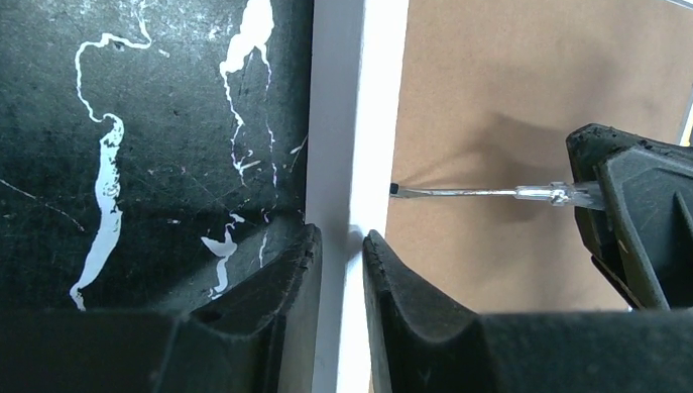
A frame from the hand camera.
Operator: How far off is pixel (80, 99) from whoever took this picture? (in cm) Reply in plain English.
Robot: The distance between the lens and pixel (80, 99) is 10.5 cm.
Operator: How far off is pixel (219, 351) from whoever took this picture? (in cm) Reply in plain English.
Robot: The distance between the lens and pixel (219, 351) is 4.4 cm.
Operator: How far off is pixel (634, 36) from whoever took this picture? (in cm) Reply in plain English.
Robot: The distance between the lens and pixel (634, 36) is 28.8 cm.
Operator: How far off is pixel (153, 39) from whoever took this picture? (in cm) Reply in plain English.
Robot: The distance between the lens and pixel (153, 39) is 11.2 cm.
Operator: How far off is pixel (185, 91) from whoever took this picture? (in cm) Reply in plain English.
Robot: The distance between the lens and pixel (185, 91) is 12.1 cm.
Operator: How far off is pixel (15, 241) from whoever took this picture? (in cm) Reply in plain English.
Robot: The distance between the lens and pixel (15, 241) is 10.6 cm.
